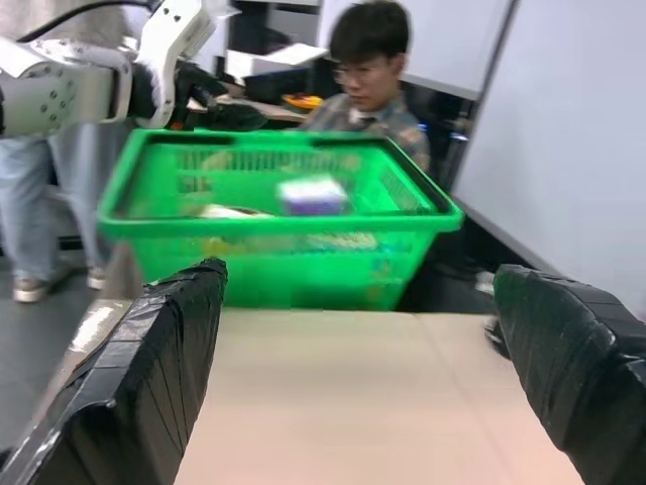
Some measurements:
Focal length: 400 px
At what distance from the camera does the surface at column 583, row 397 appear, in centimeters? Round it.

about 7cm

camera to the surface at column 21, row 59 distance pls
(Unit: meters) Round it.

about 0.27m

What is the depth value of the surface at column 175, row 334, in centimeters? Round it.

about 7cm

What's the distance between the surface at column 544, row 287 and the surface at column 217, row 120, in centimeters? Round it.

about 41cm

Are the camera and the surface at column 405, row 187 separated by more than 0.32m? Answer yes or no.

yes

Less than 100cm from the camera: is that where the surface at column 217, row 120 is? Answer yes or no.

yes

